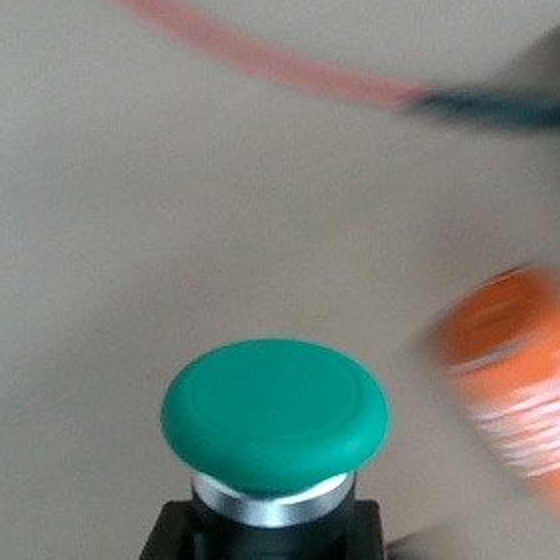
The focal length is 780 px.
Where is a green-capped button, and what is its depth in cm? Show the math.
Pixel: (277, 415)
Opposite edges: (163, 416), (387, 416)
Span in the image = 387 − 163 = 224 px
Actual span ≈ 4.0 cm
Depth = focal length × actual span / span in the image = 780 × 4.0 / 224 = 13.9 cm
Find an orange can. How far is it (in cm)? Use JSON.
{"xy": [525, 353], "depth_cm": 23.4}
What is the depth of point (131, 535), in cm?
30.1
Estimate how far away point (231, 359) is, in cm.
14.8
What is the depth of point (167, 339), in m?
0.274
